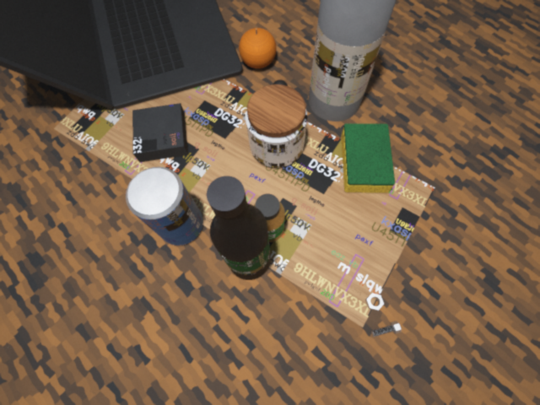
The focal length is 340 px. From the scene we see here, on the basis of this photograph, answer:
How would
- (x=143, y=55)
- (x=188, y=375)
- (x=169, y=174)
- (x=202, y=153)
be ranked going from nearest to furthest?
(x=169, y=174)
(x=188, y=375)
(x=202, y=153)
(x=143, y=55)

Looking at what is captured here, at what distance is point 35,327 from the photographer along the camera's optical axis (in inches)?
17.82

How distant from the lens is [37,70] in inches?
18.94

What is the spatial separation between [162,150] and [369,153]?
0.313 metres

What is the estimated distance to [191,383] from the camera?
423mm

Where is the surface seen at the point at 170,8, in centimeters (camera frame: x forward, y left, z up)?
(65.4, 19.0, 37.2)

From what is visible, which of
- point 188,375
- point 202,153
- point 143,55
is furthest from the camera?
point 143,55

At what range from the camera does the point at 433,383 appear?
0.417m

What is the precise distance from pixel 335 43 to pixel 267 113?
0.392 ft

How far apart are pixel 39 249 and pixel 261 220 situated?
36.4 centimetres

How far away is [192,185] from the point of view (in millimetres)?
526

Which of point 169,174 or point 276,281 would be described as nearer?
point 169,174

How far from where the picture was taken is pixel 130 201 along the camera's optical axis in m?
0.385

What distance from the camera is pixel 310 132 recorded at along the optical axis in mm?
556

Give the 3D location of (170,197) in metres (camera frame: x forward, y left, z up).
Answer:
(0.385, 0.113, 0.005)

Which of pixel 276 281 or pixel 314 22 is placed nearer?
pixel 276 281

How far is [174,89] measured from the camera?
583mm

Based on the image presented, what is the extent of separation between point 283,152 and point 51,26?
428mm

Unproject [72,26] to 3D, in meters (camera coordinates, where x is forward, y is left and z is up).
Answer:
(0.586, 0.339, 0.303)

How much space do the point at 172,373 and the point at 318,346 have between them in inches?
7.37

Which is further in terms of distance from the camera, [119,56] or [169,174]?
[119,56]

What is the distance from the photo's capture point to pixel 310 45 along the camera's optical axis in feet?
2.055

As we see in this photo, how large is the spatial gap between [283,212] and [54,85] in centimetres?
38.6
